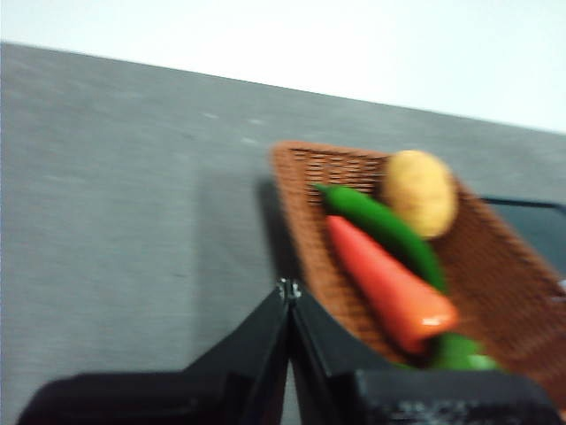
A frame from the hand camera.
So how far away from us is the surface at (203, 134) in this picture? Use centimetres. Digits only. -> 49.3
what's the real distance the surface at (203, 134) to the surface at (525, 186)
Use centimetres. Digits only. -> 47.7
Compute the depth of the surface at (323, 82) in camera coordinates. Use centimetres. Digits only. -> 75.2
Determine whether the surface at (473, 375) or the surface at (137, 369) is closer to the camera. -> surface at (473, 375)
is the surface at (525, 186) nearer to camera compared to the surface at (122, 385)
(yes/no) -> no
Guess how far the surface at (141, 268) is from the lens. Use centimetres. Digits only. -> 28.6
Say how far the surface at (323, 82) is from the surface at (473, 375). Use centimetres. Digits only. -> 74.6
